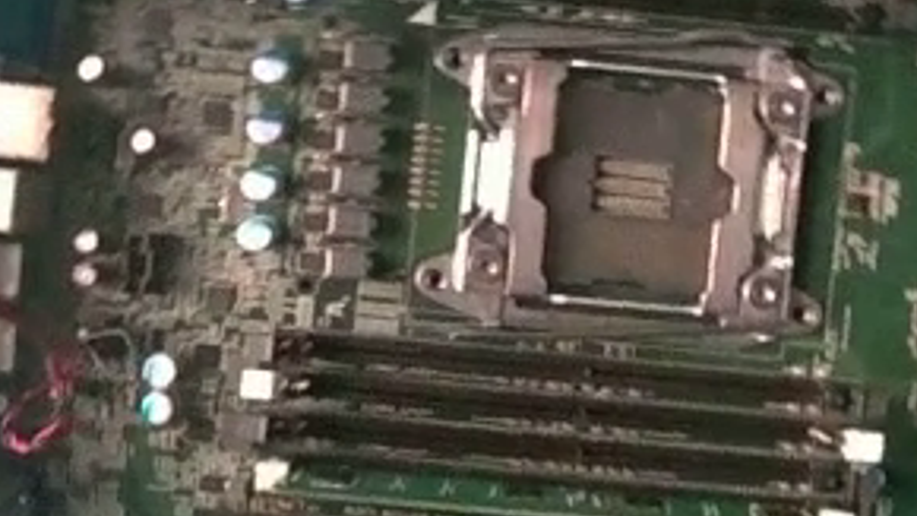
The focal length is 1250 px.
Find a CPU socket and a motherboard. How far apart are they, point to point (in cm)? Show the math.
CPU socket: pixel (630, 188), depth ~ 31.5 cm
Motherboard: pixel (561, 194), depth ~ 31.4 cm
Difference in the image plane ~ 1.8 cm
Depth difference = 31.5 - 31.4 = 0.1 cm
Straight-line distance = sqrt(difference in the image plane**2 + depth difference**2) = sqrt(1.8**2 + 0.1**2) = 1.8 cm
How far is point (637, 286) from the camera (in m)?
0.316
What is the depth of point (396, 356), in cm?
31.4
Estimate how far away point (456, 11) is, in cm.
31.5
